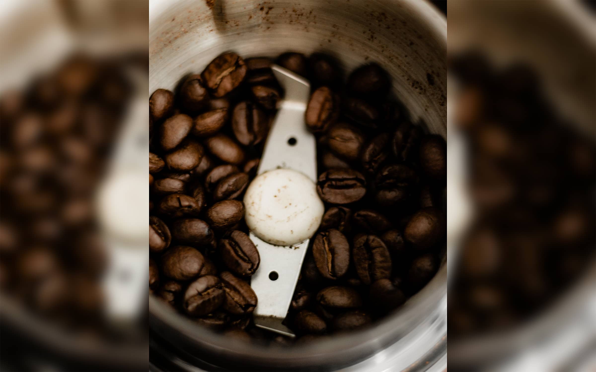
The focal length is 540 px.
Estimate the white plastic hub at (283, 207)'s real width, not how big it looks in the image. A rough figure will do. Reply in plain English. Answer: A grasp on the white plastic hub at (283, 207) requires a jaw opening of about 2 cm.
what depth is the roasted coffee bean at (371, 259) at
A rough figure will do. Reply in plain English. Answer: The estimated depth of the roasted coffee bean at (371, 259) from the camera is 12 cm.
